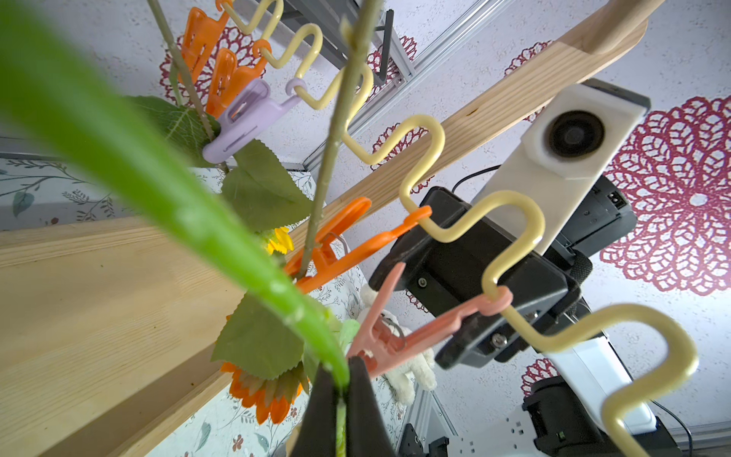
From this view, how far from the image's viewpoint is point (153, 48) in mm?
334

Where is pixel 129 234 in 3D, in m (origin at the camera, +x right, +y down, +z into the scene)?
(-0.282, 0.010, 0.330)

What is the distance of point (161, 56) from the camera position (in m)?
0.349

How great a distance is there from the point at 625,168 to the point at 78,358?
967 millimetres

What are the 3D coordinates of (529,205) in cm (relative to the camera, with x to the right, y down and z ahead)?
(6.3, -0.7, 8.9)

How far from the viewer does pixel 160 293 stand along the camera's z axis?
35.5cm

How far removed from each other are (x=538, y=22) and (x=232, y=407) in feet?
3.066

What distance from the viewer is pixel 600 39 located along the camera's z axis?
220mm

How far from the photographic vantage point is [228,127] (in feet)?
0.522

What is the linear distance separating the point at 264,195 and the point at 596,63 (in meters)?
0.325

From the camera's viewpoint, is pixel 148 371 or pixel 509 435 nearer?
pixel 148 371

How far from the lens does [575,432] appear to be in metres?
0.341

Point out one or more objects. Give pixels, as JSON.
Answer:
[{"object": "upright rose stem", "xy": [158, 178]}]

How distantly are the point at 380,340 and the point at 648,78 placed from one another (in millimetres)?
805

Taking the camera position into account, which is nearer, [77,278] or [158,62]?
[77,278]

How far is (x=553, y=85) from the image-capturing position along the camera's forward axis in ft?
0.836

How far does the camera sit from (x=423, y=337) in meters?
0.103

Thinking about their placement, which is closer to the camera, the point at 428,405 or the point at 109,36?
the point at 109,36
